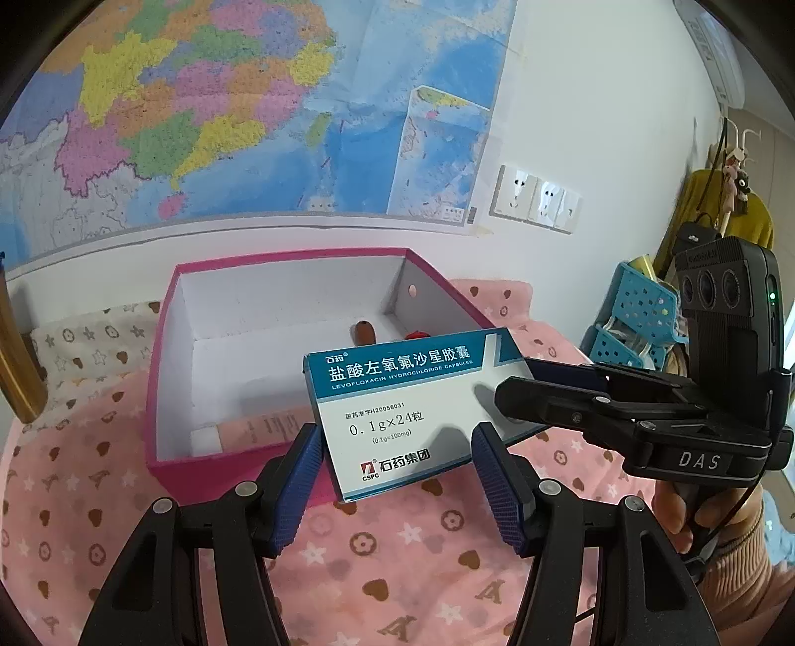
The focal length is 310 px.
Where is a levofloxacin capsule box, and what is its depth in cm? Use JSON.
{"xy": [398, 409], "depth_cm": 12.6}
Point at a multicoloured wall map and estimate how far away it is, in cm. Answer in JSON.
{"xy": [321, 124], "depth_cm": 26.8}
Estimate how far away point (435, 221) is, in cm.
41.4
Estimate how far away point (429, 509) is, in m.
0.236
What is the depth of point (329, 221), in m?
0.352
